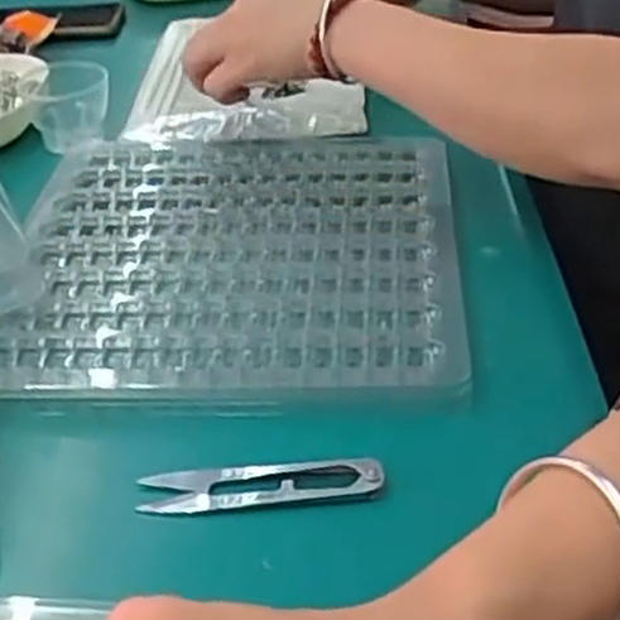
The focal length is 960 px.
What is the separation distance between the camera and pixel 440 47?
0.58 metres

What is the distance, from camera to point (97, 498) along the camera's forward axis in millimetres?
414

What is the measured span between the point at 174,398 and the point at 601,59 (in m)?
0.29

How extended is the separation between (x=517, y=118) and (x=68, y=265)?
0.881ft

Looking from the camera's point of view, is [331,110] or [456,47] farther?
[331,110]

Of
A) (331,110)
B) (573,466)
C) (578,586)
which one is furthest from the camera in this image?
(331,110)

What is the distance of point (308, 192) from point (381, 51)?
0.10 m

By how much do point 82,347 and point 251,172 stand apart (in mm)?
202

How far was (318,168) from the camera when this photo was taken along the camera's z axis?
2.094 feet

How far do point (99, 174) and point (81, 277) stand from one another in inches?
4.91

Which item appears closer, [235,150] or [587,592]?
[587,592]

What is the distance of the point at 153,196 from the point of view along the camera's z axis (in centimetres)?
62.1

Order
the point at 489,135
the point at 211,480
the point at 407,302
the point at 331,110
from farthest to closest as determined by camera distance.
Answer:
1. the point at 331,110
2. the point at 489,135
3. the point at 407,302
4. the point at 211,480

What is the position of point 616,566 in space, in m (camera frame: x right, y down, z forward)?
(0.097, 0.081, 0.302)

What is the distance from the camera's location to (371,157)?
65.3cm

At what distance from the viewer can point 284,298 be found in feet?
1.69

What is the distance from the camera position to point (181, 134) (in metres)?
0.70

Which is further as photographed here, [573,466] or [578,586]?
[573,466]

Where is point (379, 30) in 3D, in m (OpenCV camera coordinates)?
(0.043, -0.172, 0.599)

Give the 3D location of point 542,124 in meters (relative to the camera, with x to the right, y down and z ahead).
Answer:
(0.128, -0.102, 0.532)

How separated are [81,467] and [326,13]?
13.40 inches

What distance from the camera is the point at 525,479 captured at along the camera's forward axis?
33.4cm

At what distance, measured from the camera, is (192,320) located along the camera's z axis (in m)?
0.50
